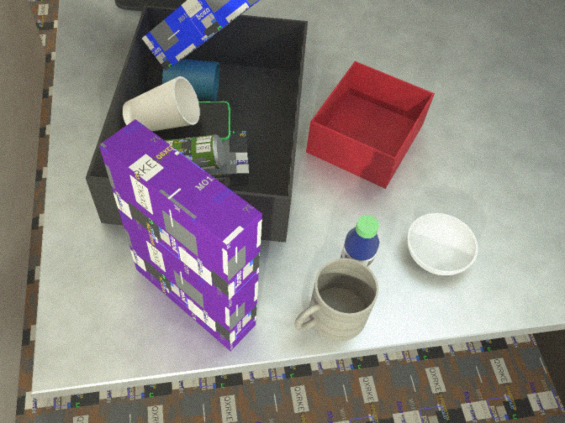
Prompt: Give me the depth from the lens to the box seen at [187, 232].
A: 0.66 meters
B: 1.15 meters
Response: A

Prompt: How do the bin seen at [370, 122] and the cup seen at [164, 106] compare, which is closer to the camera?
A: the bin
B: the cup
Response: B

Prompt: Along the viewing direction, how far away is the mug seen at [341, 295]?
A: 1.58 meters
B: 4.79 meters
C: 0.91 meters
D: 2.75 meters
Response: C

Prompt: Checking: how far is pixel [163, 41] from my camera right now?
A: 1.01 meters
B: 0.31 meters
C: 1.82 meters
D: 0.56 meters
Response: A

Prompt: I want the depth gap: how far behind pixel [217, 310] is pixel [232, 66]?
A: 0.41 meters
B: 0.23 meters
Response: A

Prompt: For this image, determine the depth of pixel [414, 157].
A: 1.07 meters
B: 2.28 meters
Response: A

